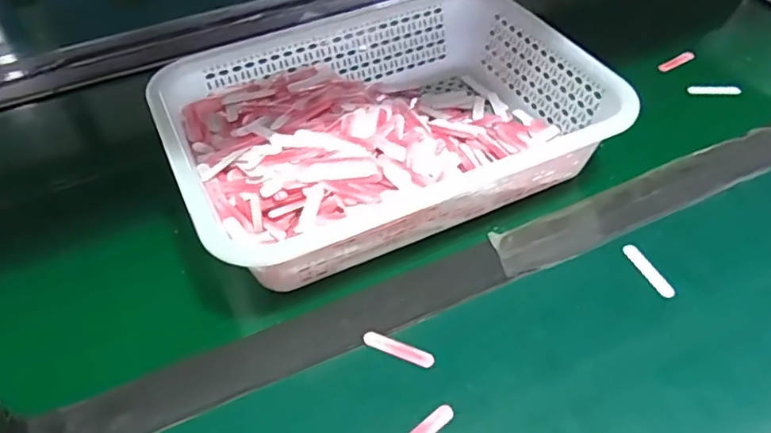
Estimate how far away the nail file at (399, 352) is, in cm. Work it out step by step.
Edges: (363, 335), (434, 363)
Actual size: about 5.3 cm
Size in the image = sqrt((434 - 363)^2 + (363 - 335)^2) = 76 px
Focal length: about 590 px
Distance from the camera = focal length * actual size / size in the image = 590 * 5.3 / 76 = 41.1 cm
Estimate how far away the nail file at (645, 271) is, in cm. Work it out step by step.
Edges: (625, 245), (672, 297)
Actual size: about 5.4 cm
Size in the image = sqrt((672 - 625)^2 + (297 - 245)^2) = 70 px
Distance from the camera = focal length * actual size / size in the image = 590 * 5.4 / 70 = 45.5 cm
